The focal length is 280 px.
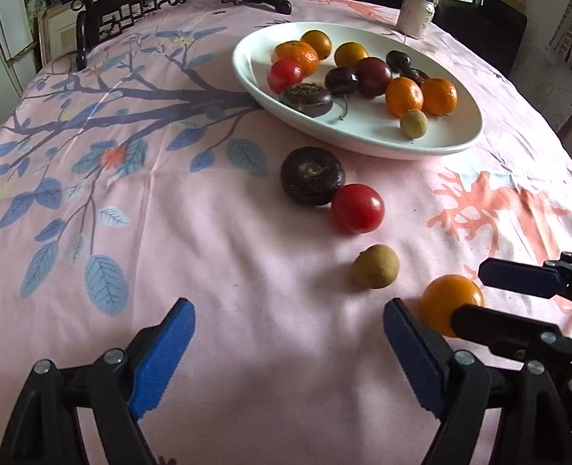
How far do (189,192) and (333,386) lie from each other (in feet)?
0.472

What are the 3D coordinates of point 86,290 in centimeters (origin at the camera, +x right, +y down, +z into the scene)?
(-11.9, 3.5, 13.2)

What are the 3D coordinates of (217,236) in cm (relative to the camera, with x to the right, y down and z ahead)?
(-4.0, 0.3, 15.9)

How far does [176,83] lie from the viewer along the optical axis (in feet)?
0.798

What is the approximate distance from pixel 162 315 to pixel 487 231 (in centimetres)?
23.1

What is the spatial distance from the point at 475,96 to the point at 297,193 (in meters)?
0.337

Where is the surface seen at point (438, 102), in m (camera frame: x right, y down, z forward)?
(0.147, -0.124, 0.217)

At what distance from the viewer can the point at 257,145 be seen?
7.84 inches

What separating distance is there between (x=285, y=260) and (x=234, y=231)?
0.034 m

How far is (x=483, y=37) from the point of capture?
1005 mm

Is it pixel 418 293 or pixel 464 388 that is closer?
pixel 464 388

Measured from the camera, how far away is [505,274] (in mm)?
126

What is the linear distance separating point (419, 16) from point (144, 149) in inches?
20.57

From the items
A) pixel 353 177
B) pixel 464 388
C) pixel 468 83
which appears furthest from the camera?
pixel 468 83

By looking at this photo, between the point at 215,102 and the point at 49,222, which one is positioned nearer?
the point at 49,222

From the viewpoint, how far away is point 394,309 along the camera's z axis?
0.350 ft

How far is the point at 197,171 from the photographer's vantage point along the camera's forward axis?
0.596 ft

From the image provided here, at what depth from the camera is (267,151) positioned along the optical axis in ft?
0.645

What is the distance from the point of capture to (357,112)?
8.78 inches

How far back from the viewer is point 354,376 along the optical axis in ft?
0.408

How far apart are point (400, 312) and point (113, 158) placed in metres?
0.222

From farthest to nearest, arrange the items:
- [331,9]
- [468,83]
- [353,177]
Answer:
[331,9], [468,83], [353,177]

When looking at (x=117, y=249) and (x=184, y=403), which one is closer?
(x=184, y=403)
